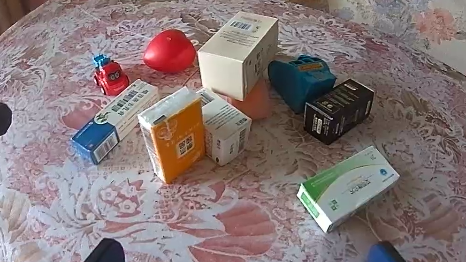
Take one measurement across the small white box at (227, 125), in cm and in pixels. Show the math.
Physical span ~ 4.4 cm
Endpoints: (205, 128), (251, 122)
Span in pixels = sqrt((251 - 205)**2 + (128 - 122)**2) = 46 px
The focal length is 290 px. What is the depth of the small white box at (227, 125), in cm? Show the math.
Distance from the camera = focal length * physical span / span in pixels = 290 * 4.4 / 46 = 27.7 cm
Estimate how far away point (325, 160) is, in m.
0.294
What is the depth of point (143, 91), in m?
0.300
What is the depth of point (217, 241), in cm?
23.0
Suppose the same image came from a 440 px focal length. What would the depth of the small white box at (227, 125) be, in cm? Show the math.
Distance from the camera = focal length * physical span / span in pixels = 440 * 4.4 / 46 = 42.1 cm
